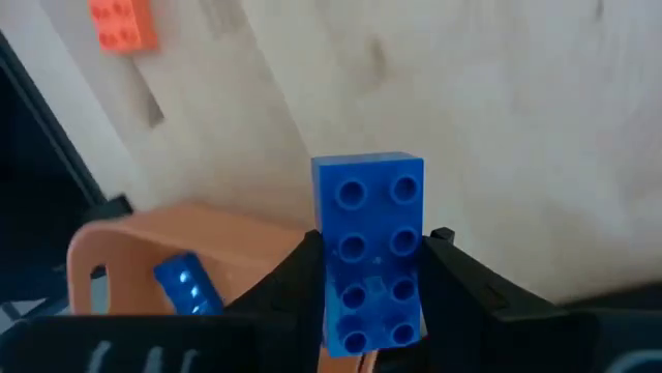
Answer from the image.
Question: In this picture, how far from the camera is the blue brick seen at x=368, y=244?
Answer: 9.8 cm

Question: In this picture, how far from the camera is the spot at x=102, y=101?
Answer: 26.8 cm

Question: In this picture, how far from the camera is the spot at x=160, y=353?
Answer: 3.6 cm

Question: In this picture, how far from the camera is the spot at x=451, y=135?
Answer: 23.5 cm

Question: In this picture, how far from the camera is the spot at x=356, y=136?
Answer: 24.6 cm

